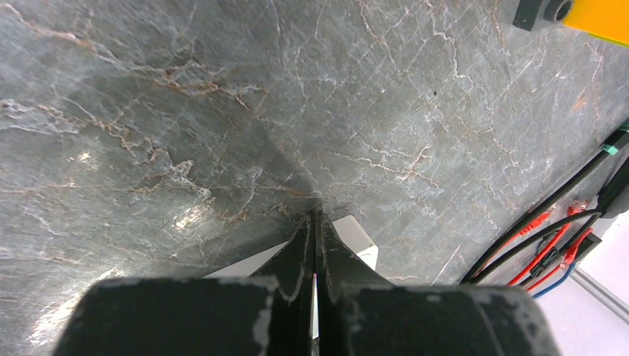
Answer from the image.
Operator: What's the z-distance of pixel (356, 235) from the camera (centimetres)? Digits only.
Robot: 15.3
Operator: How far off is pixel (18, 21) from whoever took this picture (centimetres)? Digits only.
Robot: 6.5
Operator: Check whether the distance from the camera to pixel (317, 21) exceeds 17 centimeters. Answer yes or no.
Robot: no
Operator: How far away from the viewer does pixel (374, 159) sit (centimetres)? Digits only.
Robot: 14.6
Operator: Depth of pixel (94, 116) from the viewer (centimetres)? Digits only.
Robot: 8.1
